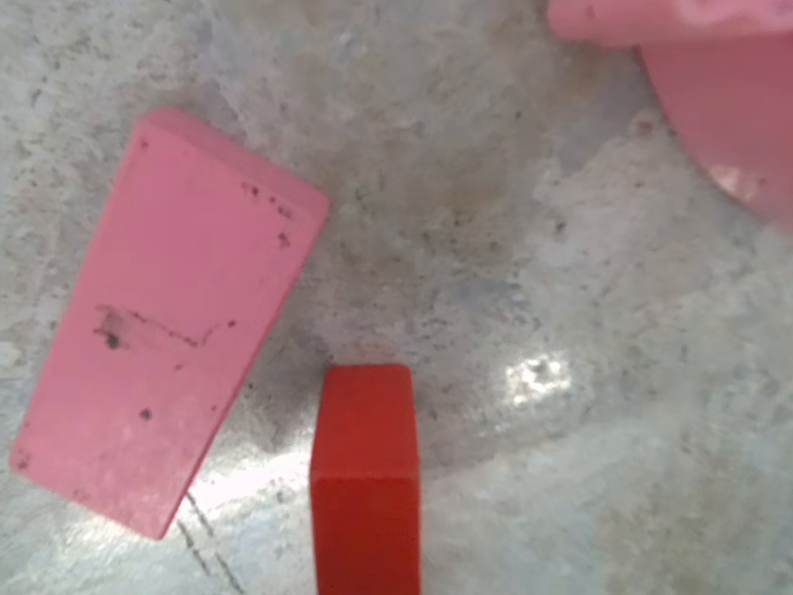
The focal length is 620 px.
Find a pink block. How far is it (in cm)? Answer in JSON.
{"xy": [211, 224], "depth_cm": 9.0}
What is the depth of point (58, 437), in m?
0.103
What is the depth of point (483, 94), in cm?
9.8
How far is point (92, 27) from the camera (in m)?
0.098
